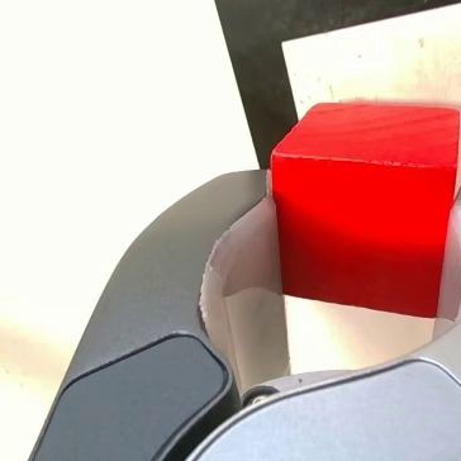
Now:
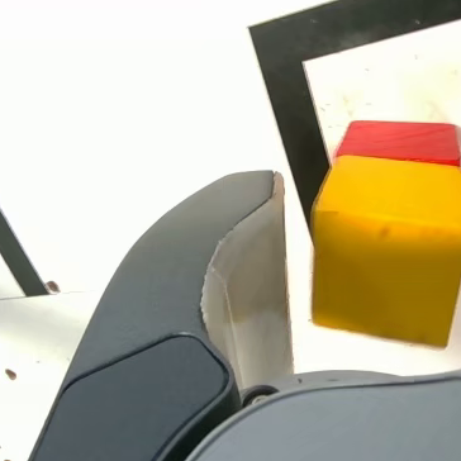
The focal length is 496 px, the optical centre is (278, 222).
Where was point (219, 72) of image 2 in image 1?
[178, 51]
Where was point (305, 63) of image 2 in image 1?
[285, 45]
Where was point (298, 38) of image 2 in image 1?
[275, 12]
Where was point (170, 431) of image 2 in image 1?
on the gripper
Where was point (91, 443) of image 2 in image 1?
on the gripper
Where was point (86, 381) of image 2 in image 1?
on the gripper
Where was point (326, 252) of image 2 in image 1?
moved
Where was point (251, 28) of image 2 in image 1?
out of view
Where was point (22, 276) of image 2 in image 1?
out of view
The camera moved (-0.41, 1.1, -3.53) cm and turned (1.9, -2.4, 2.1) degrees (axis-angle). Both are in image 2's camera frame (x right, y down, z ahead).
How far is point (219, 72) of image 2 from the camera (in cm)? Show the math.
Match in image 1: (178, 51)
Lens distortion: small
Corrected for the turn = (178, 51) rotated by (-1.9, 2.4, -2.1) degrees = (195, 74)
Parallax in x = 195 − 219 = -24 px
Pixels from centre = 195 − 278 = -83 px
Depth = (focal length × move right − pixels from centre × move ahead) ÷ parallax = (496 × (-0.41) − (-83) × (-3.53)) ÷ (-24) = (-203.36 − 292.99) ÷ (-24) = -496.35 ÷ (-24) = 20.7 cm
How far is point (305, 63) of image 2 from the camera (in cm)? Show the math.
Match in image 1: (285, 45)
Lens distortion: small
Corrected for the turn = (285, 45) rotated by (-1.9, 2.4, -2.1) degrees = (299, 63)
Parallax in x = 299 − 305 = -6 px, too small to triangulate
Depth by eye ≈ 19.1 cm
